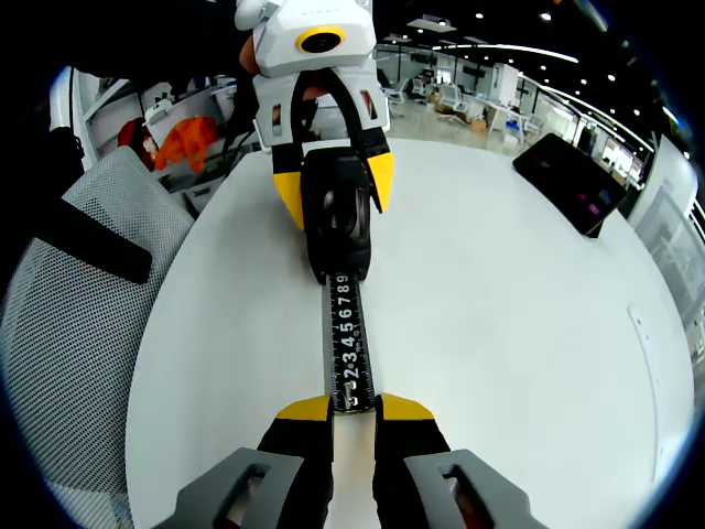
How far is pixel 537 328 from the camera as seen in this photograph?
14.8 cm

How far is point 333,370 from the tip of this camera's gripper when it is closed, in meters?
0.020

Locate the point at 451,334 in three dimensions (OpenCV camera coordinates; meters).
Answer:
(0.069, 0.039, 0.155)

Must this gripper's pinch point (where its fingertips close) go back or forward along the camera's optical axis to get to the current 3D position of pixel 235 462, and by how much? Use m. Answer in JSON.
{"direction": "back", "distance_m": 0.080}

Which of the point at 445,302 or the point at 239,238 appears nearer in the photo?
the point at 445,302

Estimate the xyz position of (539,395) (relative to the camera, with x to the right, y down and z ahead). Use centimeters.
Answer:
(13.2, 8.3, 11.3)

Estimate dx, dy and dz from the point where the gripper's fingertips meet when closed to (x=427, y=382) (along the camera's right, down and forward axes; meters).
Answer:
(0.042, 0.003, 0.007)

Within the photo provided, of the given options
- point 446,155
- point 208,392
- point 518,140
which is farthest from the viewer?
point 518,140

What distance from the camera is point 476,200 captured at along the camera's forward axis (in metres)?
0.272

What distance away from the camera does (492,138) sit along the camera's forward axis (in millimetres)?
2852

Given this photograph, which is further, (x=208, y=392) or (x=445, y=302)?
(x=445, y=302)

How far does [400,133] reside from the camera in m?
2.512

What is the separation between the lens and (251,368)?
0.453ft

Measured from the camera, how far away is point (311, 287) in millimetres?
184

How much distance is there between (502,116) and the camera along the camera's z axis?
2801 millimetres

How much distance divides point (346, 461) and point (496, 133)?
4.659 metres

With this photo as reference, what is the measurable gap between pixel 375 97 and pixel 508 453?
26.5 cm

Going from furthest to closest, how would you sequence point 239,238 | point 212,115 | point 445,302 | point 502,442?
point 212,115 → point 239,238 → point 445,302 → point 502,442

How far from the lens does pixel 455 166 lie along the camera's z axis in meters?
0.343

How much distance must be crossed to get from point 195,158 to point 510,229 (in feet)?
3.700

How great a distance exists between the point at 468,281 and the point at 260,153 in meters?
0.451

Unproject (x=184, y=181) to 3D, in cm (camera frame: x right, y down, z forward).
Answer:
(-108.8, -62.9, 108.9)

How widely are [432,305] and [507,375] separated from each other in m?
0.079

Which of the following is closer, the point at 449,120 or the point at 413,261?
the point at 413,261

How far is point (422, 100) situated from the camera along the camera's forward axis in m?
3.656

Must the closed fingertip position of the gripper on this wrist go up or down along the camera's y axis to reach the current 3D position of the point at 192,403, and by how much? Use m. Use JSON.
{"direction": "down", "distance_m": 0.025}

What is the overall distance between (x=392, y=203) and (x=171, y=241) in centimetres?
28.2
